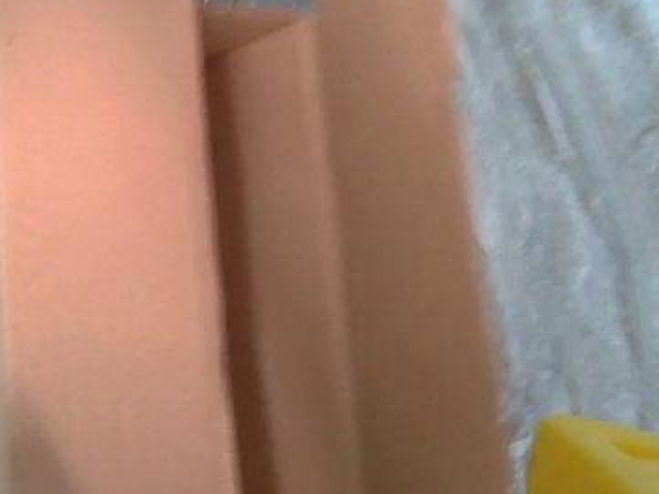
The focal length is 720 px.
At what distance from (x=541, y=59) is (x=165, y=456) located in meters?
0.306

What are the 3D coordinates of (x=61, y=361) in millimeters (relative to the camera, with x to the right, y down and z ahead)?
(-44, 19, 114)

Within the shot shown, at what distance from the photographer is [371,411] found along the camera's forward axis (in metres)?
0.146

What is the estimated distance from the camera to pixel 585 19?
1.287ft

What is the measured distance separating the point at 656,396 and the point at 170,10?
0.341 meters

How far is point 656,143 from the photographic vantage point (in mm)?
417

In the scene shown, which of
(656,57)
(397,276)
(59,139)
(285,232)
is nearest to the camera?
(59,139)

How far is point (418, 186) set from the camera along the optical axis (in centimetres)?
13.1

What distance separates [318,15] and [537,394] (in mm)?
236

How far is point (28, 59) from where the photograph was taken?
0.379 ft

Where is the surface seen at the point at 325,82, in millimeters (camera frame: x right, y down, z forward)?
(-1, -35, 151)

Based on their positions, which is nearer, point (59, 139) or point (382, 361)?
point (59, 139)

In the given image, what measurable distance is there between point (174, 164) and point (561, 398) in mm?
266

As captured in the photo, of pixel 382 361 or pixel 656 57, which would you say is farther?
pixel 656 57

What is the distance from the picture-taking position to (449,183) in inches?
4.90

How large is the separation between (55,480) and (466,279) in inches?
2.92

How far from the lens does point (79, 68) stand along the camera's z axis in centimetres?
12.0

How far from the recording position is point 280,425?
16.3 cm

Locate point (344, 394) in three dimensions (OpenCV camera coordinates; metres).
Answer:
(0.003, 0.031, 0.153)

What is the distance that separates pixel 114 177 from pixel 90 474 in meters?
0.050

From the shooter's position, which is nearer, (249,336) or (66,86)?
(66,86)

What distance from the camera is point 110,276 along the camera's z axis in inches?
4.73

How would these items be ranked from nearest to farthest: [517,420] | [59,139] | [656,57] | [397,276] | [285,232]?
[59,139] → [397,276] → [285,232] → [517,420] → [656,57]
